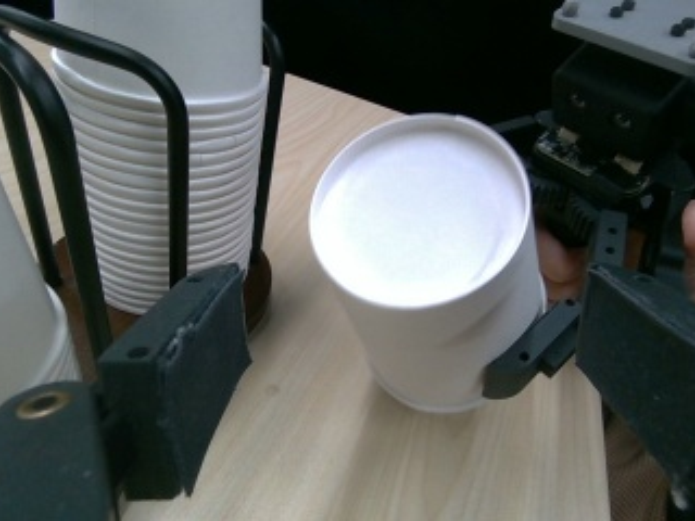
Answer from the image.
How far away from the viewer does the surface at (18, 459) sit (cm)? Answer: I'd say 5.3 centimetres.
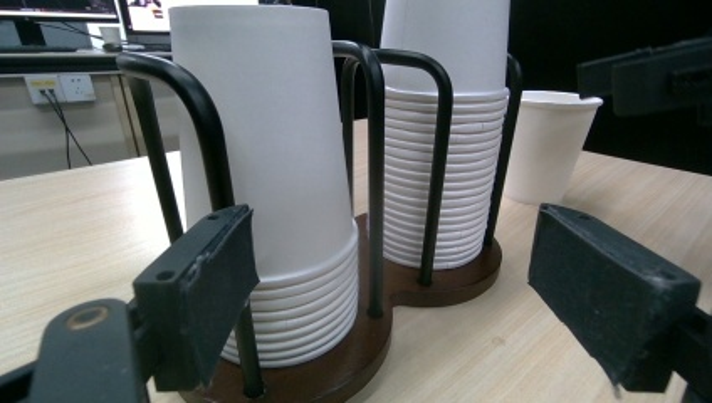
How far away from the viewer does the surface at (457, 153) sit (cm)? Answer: I'd say 18.5 centimetres.
